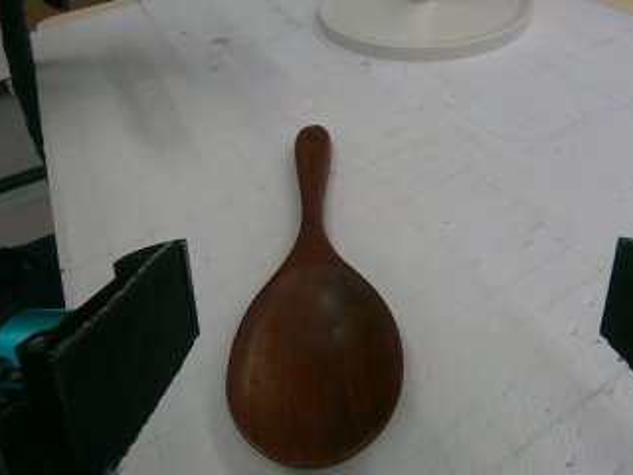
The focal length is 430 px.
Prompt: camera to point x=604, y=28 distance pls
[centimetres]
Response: That's 35.9 cm.

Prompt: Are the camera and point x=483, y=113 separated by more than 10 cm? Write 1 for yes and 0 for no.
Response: 1

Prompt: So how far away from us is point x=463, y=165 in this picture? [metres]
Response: I'd estimate 0.266 m.

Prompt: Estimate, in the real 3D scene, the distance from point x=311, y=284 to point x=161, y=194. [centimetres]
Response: My estimate is 13.6 cm.

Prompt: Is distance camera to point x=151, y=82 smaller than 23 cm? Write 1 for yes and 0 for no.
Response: 0

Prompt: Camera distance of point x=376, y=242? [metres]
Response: 0.234 m from the camera.

